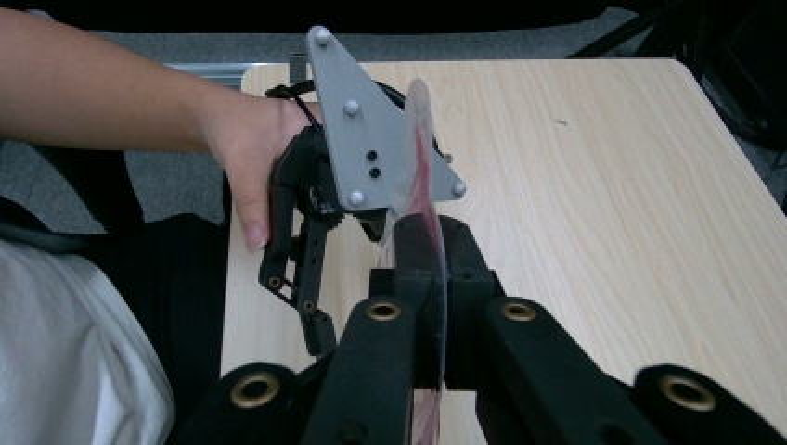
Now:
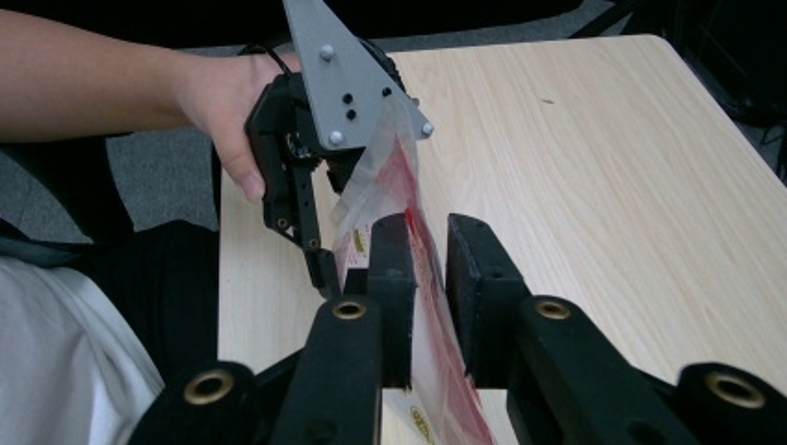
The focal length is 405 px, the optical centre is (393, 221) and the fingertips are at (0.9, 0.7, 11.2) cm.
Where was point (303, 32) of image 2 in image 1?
[327, 85]
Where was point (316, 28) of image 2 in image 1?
[341, 82]
